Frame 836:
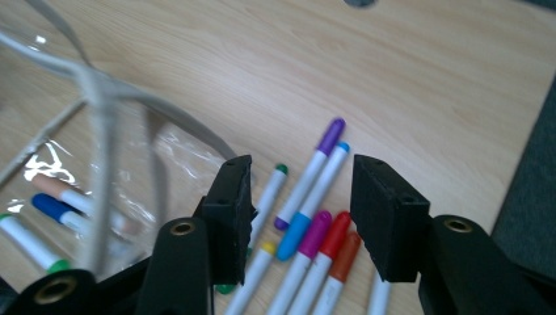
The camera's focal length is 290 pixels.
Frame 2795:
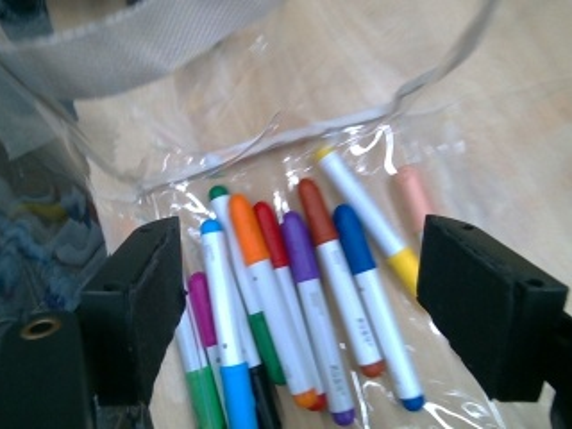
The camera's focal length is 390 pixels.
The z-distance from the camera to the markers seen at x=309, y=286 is 9.7 inches.
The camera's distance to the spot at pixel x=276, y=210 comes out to 10.8 inches.
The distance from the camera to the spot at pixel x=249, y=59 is 12.0 inches.
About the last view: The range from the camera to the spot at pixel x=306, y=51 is 12.1 inches.
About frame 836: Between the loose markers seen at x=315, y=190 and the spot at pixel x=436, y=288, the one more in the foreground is the spot at pixel x=436, y=288.
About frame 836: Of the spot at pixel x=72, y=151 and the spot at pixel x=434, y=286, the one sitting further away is the spot at pixel x=72, y=151.
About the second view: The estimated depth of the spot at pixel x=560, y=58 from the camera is 12.2 inches.
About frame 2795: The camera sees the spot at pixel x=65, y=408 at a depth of 1.9 inches.
